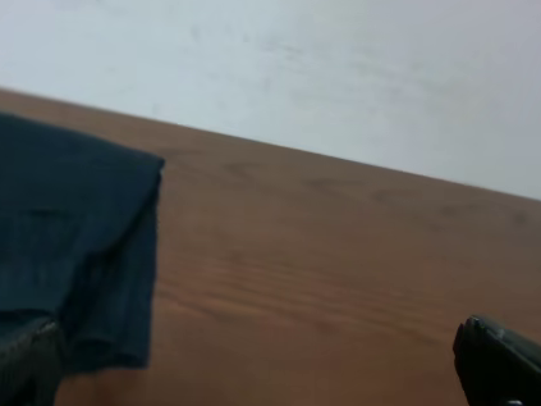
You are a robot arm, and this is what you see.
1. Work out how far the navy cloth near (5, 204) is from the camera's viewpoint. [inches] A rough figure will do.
12in
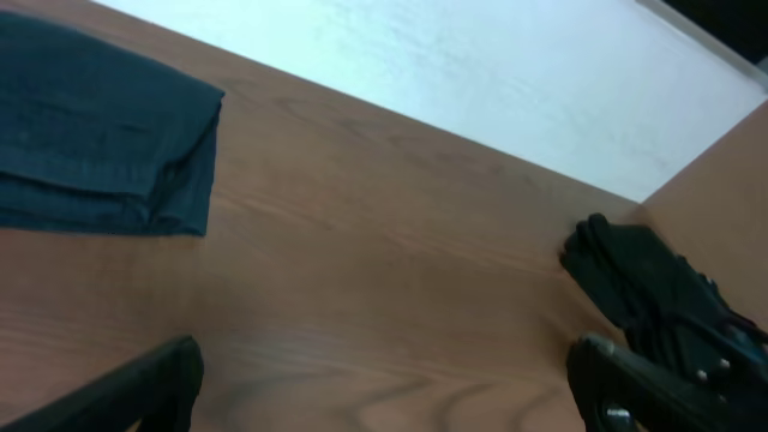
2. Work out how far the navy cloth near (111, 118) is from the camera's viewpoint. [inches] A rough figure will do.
15in
